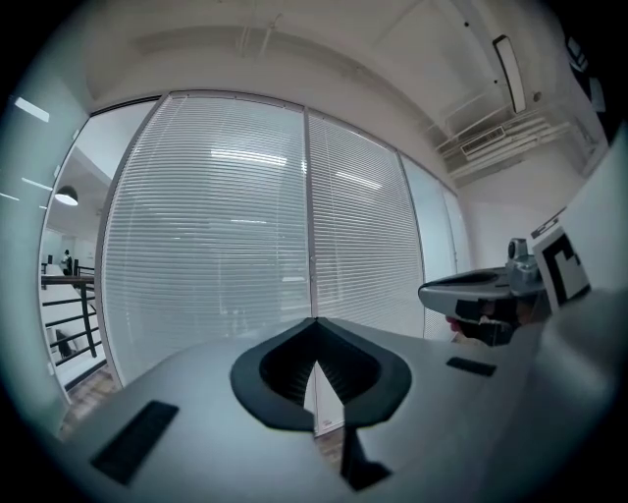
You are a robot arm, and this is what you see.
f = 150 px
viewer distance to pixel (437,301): 12 cm
